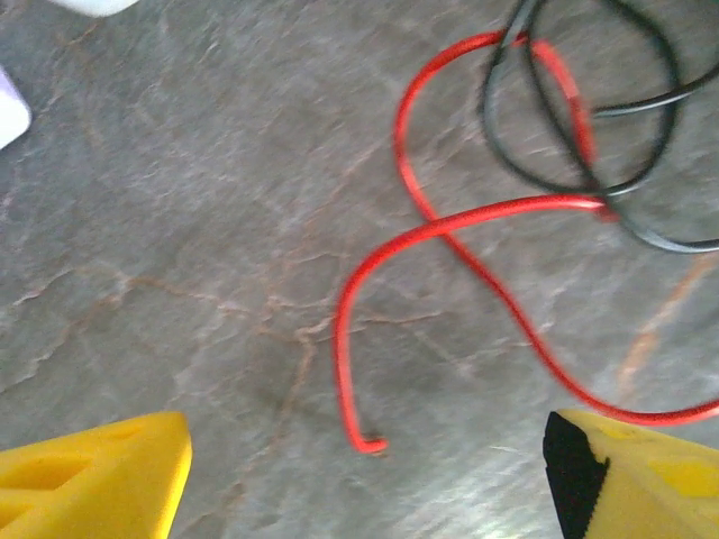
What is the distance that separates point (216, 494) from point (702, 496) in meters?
0.14

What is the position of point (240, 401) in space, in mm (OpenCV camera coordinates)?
(-38, 44, 148)

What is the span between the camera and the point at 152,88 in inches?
6.08

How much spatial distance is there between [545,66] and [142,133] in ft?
0.46

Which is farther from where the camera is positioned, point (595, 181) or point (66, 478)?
point (595, 181)

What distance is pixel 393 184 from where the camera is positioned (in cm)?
14.8

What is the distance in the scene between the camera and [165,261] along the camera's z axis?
15.2 centimetres

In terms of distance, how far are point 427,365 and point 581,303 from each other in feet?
0.18

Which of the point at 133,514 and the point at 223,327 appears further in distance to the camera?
the point at 223,327

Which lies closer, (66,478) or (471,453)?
(66,478)

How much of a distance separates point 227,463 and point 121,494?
3.08 inches

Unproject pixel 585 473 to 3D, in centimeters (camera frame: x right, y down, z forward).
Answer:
(4.1, 3.6, 7.7)

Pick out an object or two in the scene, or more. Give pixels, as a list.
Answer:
- red cable [370,444]
- black cable [548,113]

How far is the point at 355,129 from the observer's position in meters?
0.15

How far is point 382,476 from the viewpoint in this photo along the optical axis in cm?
14.4

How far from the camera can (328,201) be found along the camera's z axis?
5.86 inches

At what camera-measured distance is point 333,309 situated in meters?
0.15

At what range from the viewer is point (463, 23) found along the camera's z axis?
148 mm
